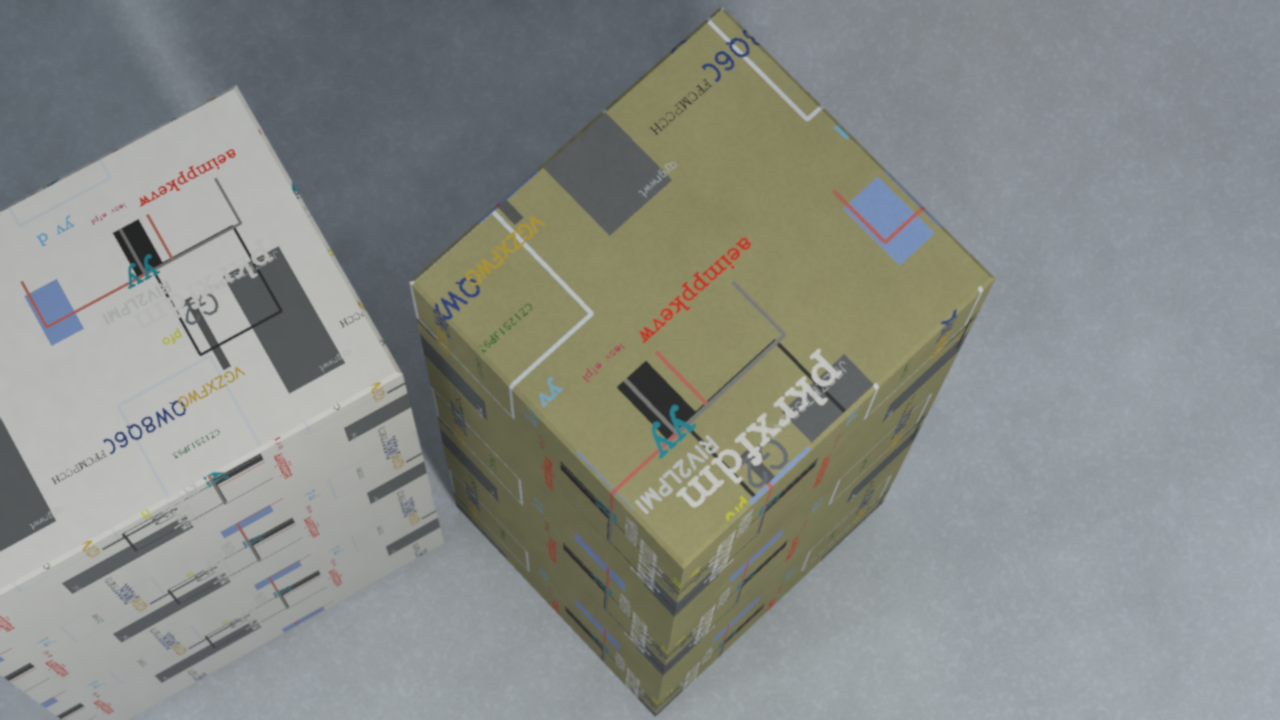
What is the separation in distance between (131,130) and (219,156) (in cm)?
18.1

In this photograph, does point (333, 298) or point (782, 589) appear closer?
point (333, 298)

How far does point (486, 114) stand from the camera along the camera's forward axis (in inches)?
27.87

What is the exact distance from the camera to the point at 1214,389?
694 mm

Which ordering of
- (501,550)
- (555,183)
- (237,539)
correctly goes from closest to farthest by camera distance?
1. (555,183)
2. (237,539)
3. (501,550)

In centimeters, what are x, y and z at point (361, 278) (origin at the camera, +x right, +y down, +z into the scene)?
(-6.8, -2.0, 69.7)

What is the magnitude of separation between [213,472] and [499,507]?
0.373ft

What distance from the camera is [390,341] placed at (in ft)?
2.273

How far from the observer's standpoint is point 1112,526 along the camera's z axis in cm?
68.5

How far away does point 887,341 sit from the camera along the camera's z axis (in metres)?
0.494

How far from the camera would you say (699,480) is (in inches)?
19.18

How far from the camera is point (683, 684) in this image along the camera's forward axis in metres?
0.660

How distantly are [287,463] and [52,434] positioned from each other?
0.146ft

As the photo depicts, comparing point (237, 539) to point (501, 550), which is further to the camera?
point (501, 550)

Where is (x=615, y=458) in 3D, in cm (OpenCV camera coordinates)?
(-0.4, 1.7, 48.8)

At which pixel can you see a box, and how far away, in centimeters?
(689, 355), 49.3 centimeters

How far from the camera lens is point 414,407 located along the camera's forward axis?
0.689 metres
